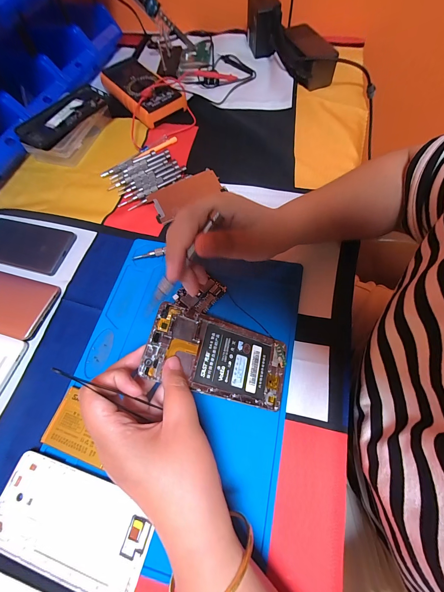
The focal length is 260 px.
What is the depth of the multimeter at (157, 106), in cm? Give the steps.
Edge pixels: (114, 64), (170, 114)
Real size across the line of sight ≈ 14.1 cm
Size in pixels = sqrt((170 - 114)^2 + (114 - 64)^2) = 75 px
Depth = focal length * real size / size in pixels = 260 * 14.1 / 75 = 48.9 cm
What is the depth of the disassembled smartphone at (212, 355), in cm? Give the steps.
Edge pixels: (147, 339), (283, 385)
Real size across the line of sight ≈ 13.6 cm
Size in pixels = sqrt((283 - 147)^2 + (385 - 339)^2) = 144 px
Depth = focal length * real size / size in pixels = 260 * 13.6 / 144 = 24.6 cm
